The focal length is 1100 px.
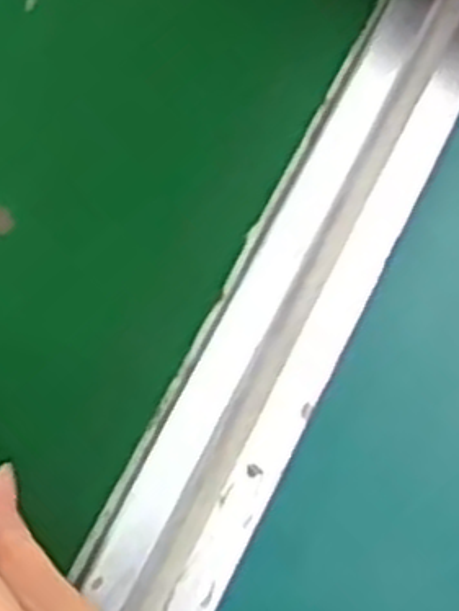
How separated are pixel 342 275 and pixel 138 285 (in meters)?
0.064

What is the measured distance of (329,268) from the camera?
13.64 inches

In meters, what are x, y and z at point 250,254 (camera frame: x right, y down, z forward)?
(0.007, -0.016, 0.352)

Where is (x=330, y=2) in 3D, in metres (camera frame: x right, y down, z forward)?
(0.035, -0.104, 0.380)

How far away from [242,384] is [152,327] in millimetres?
36

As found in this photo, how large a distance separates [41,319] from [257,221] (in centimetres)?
7.6

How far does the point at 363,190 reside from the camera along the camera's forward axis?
0.359 meters

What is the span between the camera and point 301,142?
0.366m

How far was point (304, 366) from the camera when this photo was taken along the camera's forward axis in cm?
33.5

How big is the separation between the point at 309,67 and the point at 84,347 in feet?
0.399

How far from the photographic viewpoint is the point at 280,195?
1.176 feet

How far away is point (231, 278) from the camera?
351mm

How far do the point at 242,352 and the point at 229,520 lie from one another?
2.04 inches

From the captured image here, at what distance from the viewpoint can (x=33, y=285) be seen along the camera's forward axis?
1.131 ft

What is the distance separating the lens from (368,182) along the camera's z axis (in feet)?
1.181

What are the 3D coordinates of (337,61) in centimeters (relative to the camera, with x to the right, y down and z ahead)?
(3.6, -8.2, 37.4)

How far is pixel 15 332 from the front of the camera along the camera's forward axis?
1.106ft
